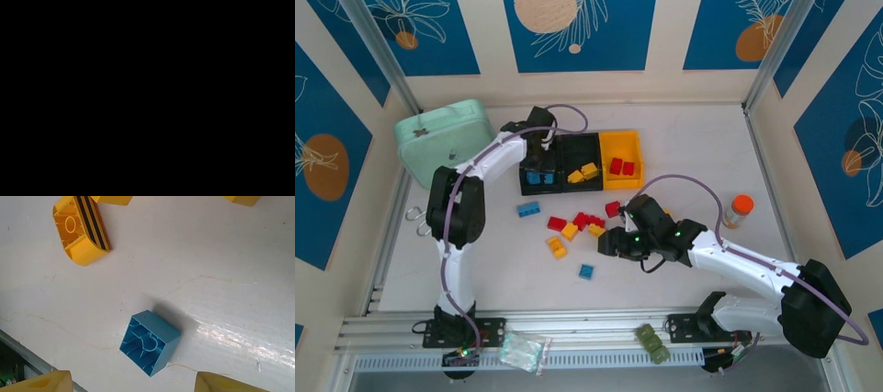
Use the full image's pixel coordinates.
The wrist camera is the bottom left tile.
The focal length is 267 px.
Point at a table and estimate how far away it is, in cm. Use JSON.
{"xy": [240, 282], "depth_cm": 15.6}
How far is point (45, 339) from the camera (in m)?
0.310
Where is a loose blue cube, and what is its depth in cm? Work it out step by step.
Location: (149, 342)
Endpoints: (127, 327), (171, 357)
Size in the image = sqrt((171 - 127)**2 + (357 - 327)**2) = 53 px
Actual size ~ 3.7 cm
Depth = focal length * actual size / size in the image = 267 * 3.7 / 53 = 18.6 cm
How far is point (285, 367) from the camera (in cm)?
14.8
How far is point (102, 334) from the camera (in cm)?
24.3
